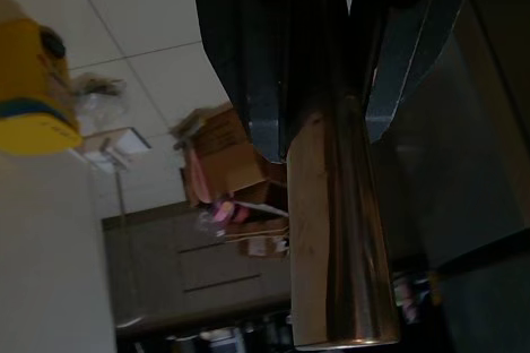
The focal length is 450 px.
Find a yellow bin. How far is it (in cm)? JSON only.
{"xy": [20, 113], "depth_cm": 90.8}
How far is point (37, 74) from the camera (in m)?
0.945
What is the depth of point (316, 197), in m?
0.072
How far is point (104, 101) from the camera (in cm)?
123.9
